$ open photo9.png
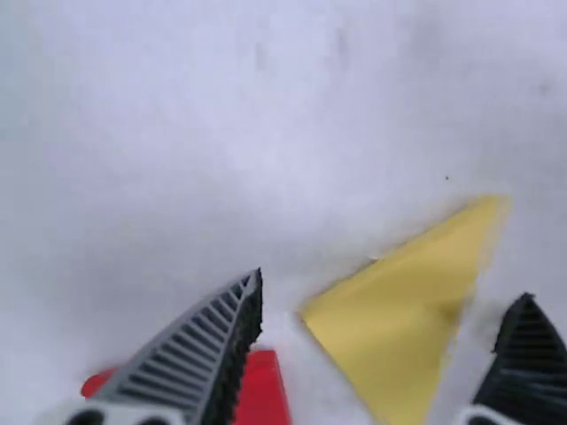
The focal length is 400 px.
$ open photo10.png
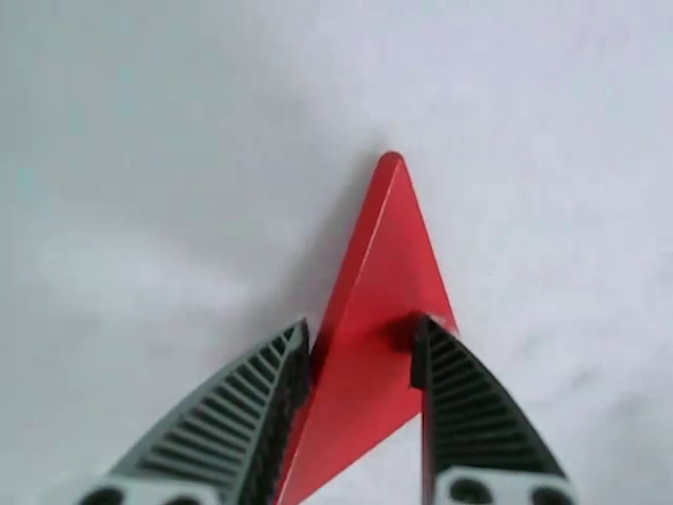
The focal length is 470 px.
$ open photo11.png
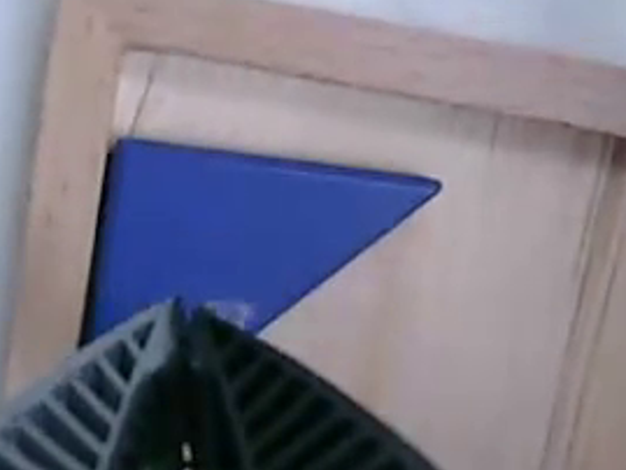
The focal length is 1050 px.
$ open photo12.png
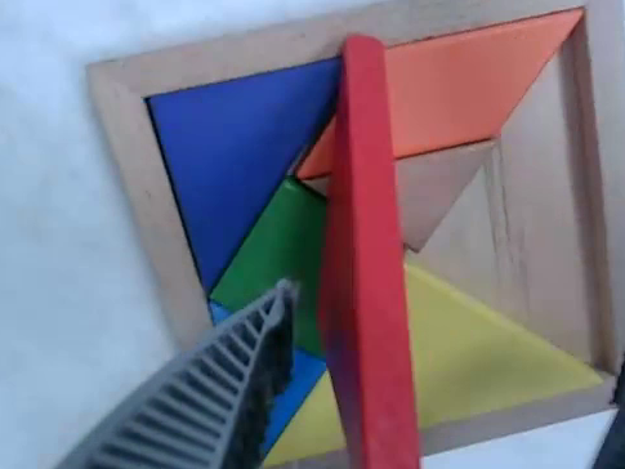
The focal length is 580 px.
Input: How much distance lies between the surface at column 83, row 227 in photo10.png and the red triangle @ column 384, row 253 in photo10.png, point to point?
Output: About 77 millimetres.
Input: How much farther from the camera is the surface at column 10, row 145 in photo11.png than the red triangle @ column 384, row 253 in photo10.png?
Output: 33 millimetres.
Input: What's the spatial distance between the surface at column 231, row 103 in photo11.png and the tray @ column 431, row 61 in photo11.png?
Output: About 29 millimetres.
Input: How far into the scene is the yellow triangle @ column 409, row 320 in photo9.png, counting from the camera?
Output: About 133 millimetres.
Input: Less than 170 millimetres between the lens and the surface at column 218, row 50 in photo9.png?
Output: Yep.
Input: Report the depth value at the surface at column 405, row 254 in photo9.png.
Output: About 124 millimetres.
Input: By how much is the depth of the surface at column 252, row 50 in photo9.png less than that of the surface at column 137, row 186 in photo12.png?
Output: 29 millimetres.
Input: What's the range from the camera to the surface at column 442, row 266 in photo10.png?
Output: About 127 millimetres.
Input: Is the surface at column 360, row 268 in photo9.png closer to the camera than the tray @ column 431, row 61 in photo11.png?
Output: Yep.
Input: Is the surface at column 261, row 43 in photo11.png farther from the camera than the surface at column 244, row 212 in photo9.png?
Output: Yep.
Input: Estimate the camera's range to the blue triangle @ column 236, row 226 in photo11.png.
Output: About 151 millimetres.
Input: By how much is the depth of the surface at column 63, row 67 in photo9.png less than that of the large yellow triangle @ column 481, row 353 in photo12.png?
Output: 43 millimetres.
